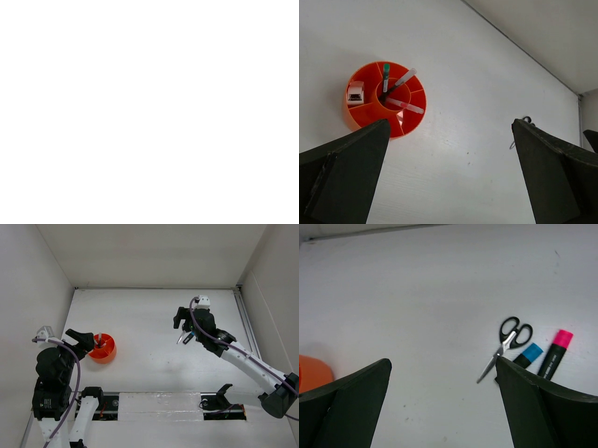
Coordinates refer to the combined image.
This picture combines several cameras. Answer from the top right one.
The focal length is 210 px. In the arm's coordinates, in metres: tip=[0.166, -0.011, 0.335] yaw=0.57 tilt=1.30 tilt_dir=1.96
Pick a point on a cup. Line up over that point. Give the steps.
Cup: pixel (368, 116)
Where the gripper would land: (363, 157)
Offset right in the picture ~ -0.016 m (measured parallel to the ground, though from here the point appears right of the landing spot)
Offset up in the picture ~ 0.064 m
Picture right, in the arm's axes = (cos(yaw), sin(yaw)) = (cos(0.57), sin(0.57)) = (0.842, 0.540)
Picture up, in the arm's axes = (-sin(yaw), cos(yaw)) = (-0.540, 0.842)
Move = offset right * picture right + offset up * picture up = -0.016 * (0.842, 0.540) + 0.064 * (-0.540, 0.842) = (-0.048, 0.045) m
Target = tip + move = (0.166, -0.011) + (-0.048, 0.045) = (0.118, 0.034) m
Distance to move = sqrt((-0.048)**2 + 0.045**2) = 0.066 m
Lined up already (within 0.02 m)? 0.066 >= 0.02, so no
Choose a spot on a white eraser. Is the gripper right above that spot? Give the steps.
White eraser: pixel (355, 92)
Where the gripper would land: (363, 157)
Offset right in the picture ~ -0.044 m
Offset up in the picture ~ 0.098 m
Picture right, in the arm's axes = (cos(yaw), sin(yaw)) = (cos(0.57), sin(0.57)) = (0.842, 0.540)
Picture up, in the arm's axes = (-sin(yaw), cos(yaw)) = (-0.540, 0.842)
Move = offset right * picture right + offset up * picture up = -0.044 * (0.842, 0.540) + 0.098 * (-0.540, 0.842) = (-0.090, 0.059) m
Target = tip + move = (0.166, -0.011) + (-0.090, 0.059) = (0.076, 0.048) m
Distance to move = sqrt((-0.090)**2 + 0.059**2) = 0.108 m
Lined up (within 0.02 m)? 0.108 >= 0.02, so no
